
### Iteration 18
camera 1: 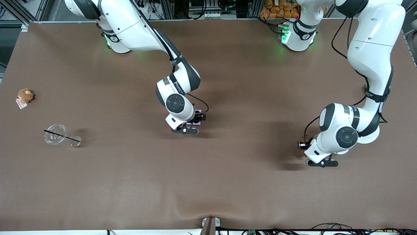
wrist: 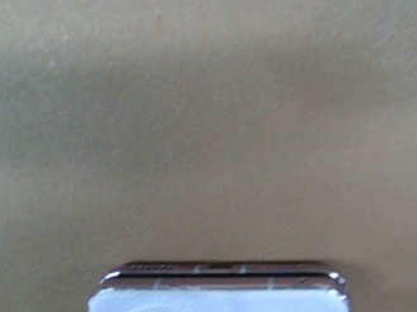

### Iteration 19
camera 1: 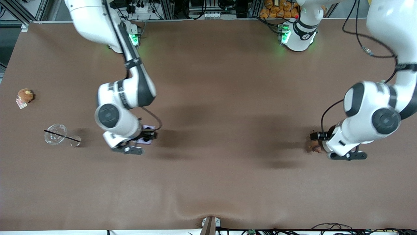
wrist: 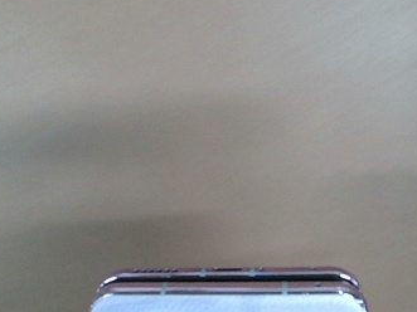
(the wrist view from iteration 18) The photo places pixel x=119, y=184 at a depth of 14.8 centimeters.
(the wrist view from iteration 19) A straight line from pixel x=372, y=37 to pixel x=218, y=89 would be 8.8 centimeters long.
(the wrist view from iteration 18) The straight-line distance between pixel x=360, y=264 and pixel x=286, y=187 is 3.3 centimeters.
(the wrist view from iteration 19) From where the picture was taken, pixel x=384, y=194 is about 27.1 centimeters away.
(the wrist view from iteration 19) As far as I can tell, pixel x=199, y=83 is 27.2 centimeters from the camera.
